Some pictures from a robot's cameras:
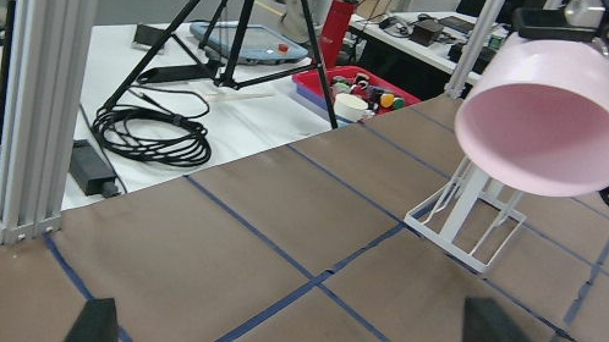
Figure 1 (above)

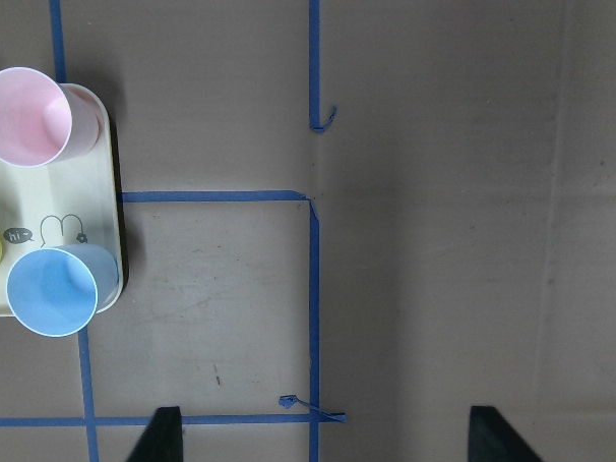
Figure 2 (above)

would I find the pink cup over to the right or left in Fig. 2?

left

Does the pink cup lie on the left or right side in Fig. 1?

right

